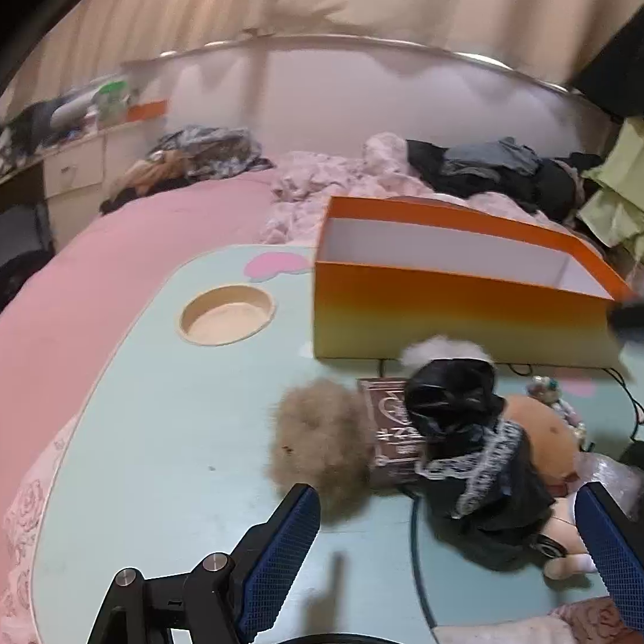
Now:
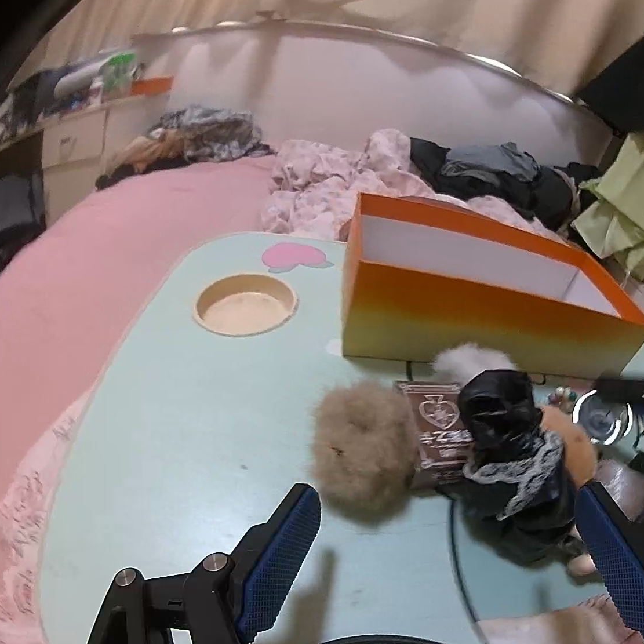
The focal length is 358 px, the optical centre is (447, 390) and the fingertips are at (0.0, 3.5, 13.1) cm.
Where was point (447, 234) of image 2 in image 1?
[424, 229]
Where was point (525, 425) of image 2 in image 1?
[478, 416]
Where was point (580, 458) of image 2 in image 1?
[556, 451]
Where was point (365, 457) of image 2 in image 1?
[311, 454]
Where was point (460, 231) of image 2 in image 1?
[438, 225]
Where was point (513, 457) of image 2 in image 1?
[463, 451]
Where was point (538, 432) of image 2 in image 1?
[495, 424]
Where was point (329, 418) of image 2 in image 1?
[286, 417]
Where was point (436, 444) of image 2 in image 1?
[393, 440]
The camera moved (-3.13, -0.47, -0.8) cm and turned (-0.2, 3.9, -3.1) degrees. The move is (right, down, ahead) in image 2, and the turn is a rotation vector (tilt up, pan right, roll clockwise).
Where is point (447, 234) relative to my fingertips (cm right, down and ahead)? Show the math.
Same point in image 1: (424, 229)
Lens distortion: small
Corrected for the turn = (424, 229) rotated by (0.2, -3.9, 3.1) degrees = (408, 225)
Shift in x = 408 − 447 = -39 px
Pixels from centre = 408 − 447 = -39 px
Depth = (focal length × move right − pixels from centre × move ahead) / shift = (358 × (-3.13) − (-39) × (-0.8)) / (-39) = (-1120.54 − 31.2) / (-39) = -1151.74 / (-39) = 29.5 cm
Right of the camera ≈ 0.0 cm
Down from the camera ≈ -13.7 cm
Offset = (right, down, depth) − fingertips = (0.0, -13.7, 29.5) − (0.0, 3.5, 13.1) = (0.0, -17.2, 16.4) cm
Between the fingers? no
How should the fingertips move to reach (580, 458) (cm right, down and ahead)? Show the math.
Same point in image 1: (556, 451)
Lens distortion: too large to triangulate
Depth by eye ≈ 17.8 cm
Right of the camera ≈ 7.0 cm
Down from the camera ≈ 3.6 cm
Offset = (right, down, depth) − fingertips = (7.0, 3.6, 17.8) − (0.0, 3.5, 13.1) = (7.0, 0.1, 4.7) cm
Between the fingers? no
